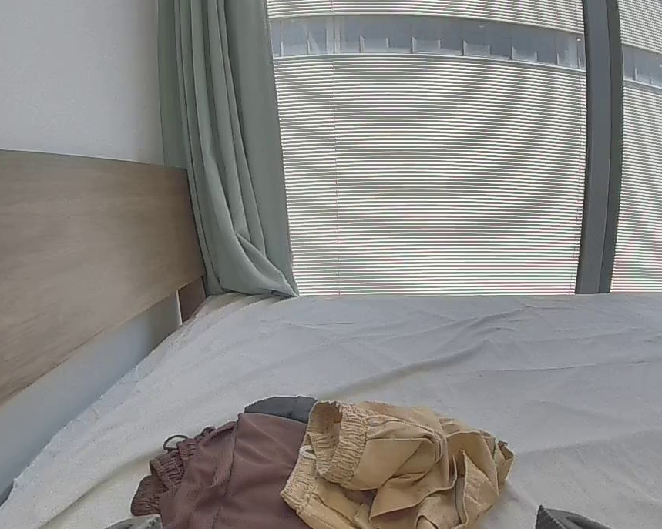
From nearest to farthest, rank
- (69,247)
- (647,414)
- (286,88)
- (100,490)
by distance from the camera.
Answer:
(100,490) < (647,414) < (69,247) < (286,88)

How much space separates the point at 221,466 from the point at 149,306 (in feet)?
2.35

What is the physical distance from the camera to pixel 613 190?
1403 mm

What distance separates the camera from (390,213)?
152.2 cm

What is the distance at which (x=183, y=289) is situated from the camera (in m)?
1.44

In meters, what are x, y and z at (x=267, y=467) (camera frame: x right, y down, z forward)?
(-0.075, 0.234, 0.420)

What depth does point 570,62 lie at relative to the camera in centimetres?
144.9

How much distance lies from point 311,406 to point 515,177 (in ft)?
4.42

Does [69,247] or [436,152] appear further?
[436,152]

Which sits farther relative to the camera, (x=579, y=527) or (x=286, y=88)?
(x=286, y=88)

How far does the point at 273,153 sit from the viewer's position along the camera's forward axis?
1.36m

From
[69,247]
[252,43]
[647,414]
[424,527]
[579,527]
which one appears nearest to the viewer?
[579,527]

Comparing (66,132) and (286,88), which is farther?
(286,88)

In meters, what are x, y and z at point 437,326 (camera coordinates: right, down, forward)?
(0.299, 0.171, 1.084)

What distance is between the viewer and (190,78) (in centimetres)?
127.7

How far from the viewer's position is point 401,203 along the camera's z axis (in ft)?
4.98

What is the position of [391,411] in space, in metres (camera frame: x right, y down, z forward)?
(0.079, 0.191, 0.492)

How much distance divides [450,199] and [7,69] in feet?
4.66

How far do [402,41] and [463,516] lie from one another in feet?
5.09

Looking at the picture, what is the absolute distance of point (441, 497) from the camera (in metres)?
0.38

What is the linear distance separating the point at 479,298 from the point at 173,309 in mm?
1073

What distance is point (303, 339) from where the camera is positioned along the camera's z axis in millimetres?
1011

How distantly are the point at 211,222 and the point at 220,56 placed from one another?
0.57m
